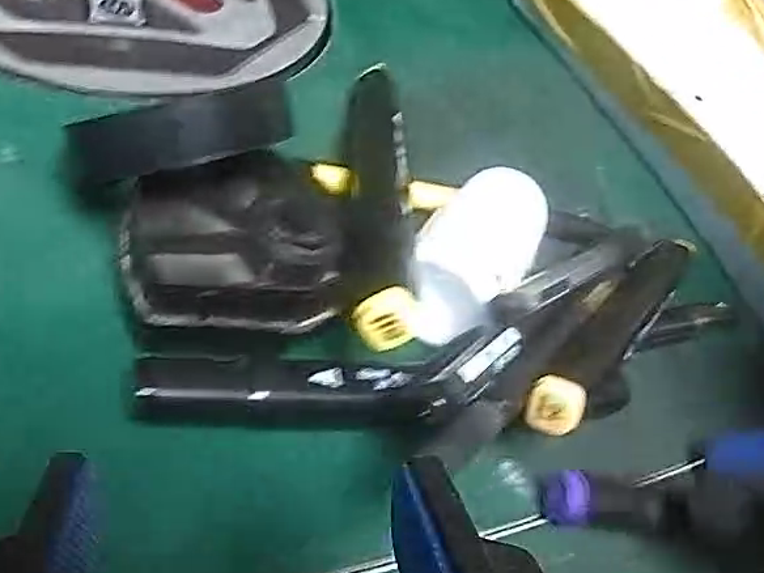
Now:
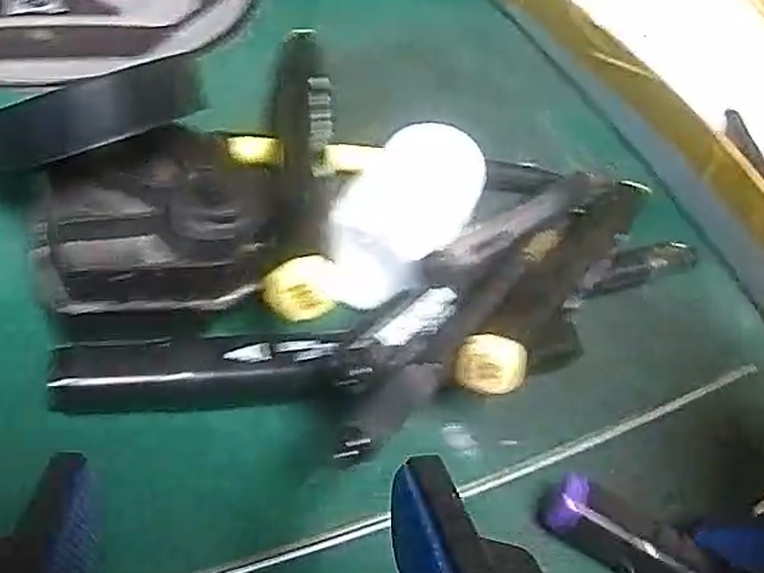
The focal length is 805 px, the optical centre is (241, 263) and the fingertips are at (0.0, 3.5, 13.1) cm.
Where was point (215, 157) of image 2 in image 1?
[300, 184]
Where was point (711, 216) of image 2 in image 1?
[752, 279]
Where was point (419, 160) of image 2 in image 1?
[491, 203]
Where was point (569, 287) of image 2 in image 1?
[622, 338]
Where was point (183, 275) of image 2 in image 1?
[265, 296]
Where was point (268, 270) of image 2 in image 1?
[355, 299]
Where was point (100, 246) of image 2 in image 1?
[185, 261]
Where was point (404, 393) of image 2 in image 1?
[475, 428]
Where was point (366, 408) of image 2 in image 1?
[440, 440]
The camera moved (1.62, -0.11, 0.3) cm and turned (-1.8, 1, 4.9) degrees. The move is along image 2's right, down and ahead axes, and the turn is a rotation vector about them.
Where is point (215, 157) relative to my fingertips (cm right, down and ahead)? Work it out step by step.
Same point in image 1: (300, 184)
Lens distortion: small
With the camera's turn undone = (300, 184) rotated by (1.8, -1, -4.9) degrees = (278, 154)
Parallax in x = 278 - 215 = 63 px
Pixels from centre = 278 - 241 = 37 px
Depth = (focal length · move right - pixels from centre · move ahead) / parallax = (805 · 1.62 - 37 · 0.3) / 63 = (1304.1 - 11.1) / 63 = 1293 / 63 = 20.5 cm
Right of the camera = (x - centre x) · depth / focal length = (215 - 241) · 20.5 / 805 = -0.7 cm
Down from the camera = (y - centre y) · depth / focal length = (157 - 263) · 20.5 / 805 = -2.7 cm
From the fingertips = (right, down, depth) - fingertips = (-0.7, -2.7, 20.5) - (0.0, 3.5, 13.1) = (-0.7, -6.2, 7.4) cm
Between the fingers? no
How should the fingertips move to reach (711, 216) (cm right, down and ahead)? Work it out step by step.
Same point in image 1: (752, 279)
Lens distortion: too large to triangulate
Depth ≈ 28.5 cm
Right of the camera ≈ 18.9 cm
Down from the camera ≈ -1.9 cm
From the fingertips = (right, down, depth) - fingertips = (18.9, -1.9, 28.5) - (0.0, 3.5, 13.1) = (18.9, -5.4, 15.4) cm
Between the fingers? no
